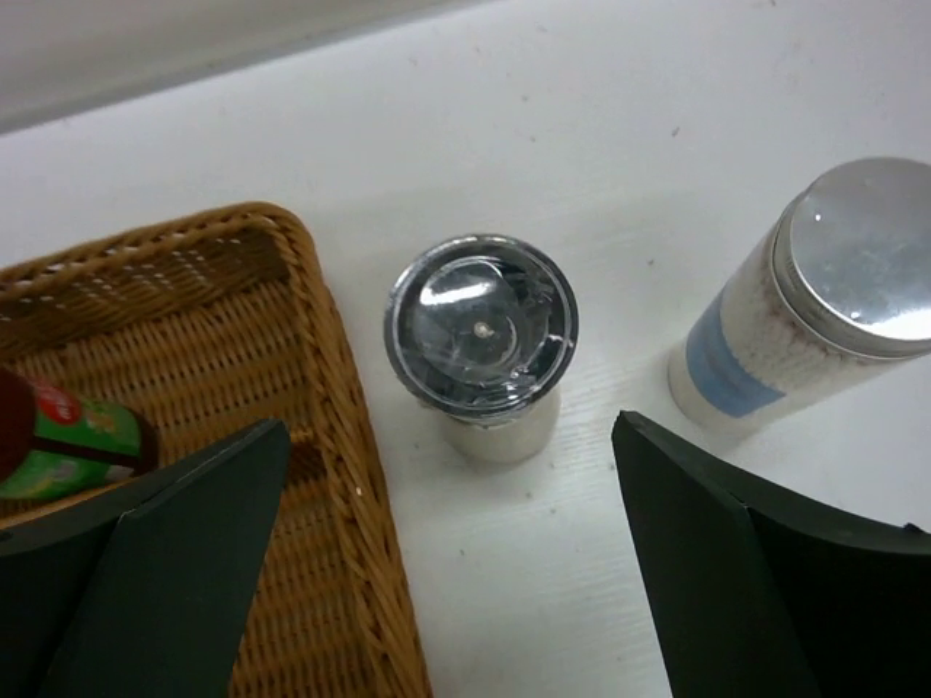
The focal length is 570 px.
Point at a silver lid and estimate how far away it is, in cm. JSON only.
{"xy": [851, 247], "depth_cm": 16.0}
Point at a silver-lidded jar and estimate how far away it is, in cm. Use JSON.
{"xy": [825, 309], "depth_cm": 15.6}
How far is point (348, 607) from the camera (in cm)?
27.8
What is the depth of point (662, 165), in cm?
34.2
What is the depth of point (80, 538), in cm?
7.3
